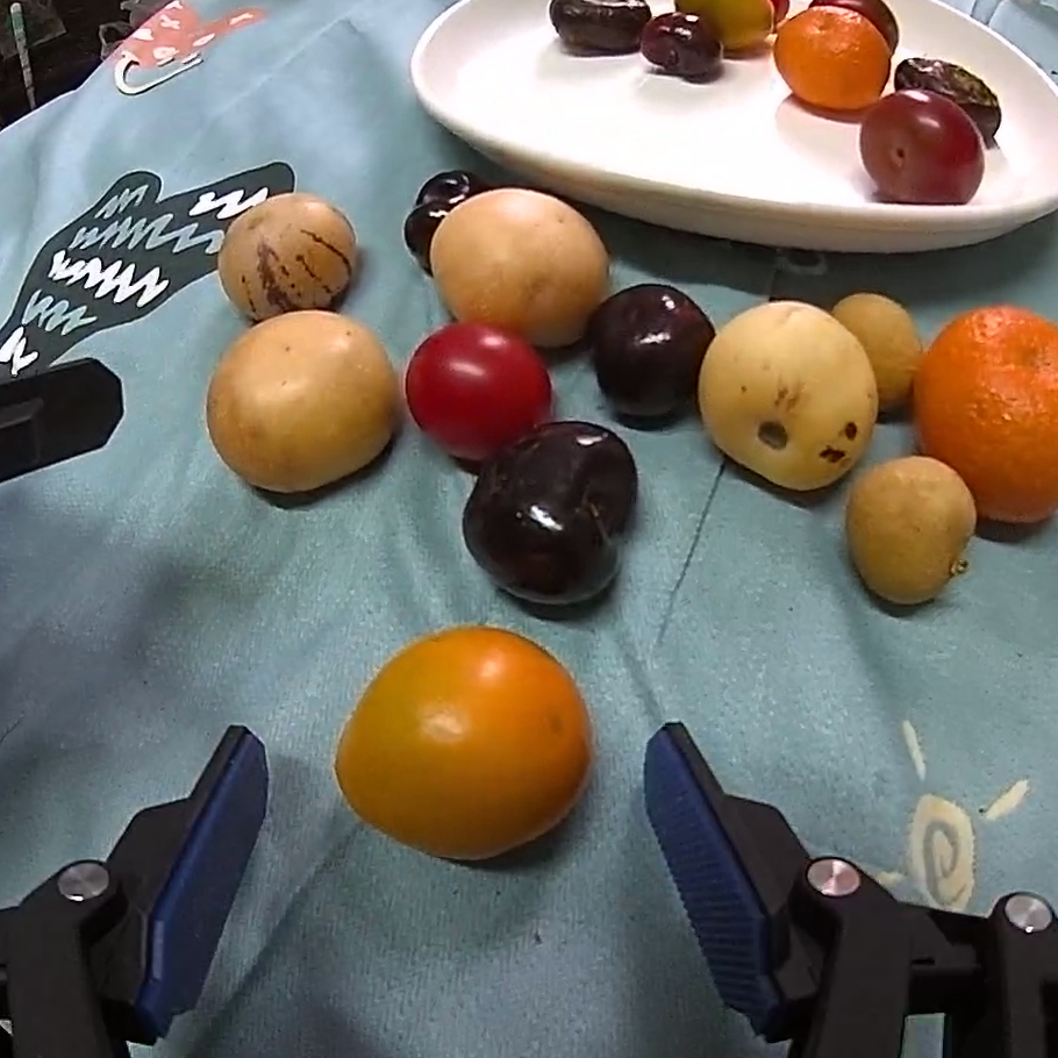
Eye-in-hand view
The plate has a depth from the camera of 19.8 centimetres.
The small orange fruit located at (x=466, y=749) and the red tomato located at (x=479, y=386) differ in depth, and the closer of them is the small orange fruit.
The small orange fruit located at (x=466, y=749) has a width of 3.7 centimetres.
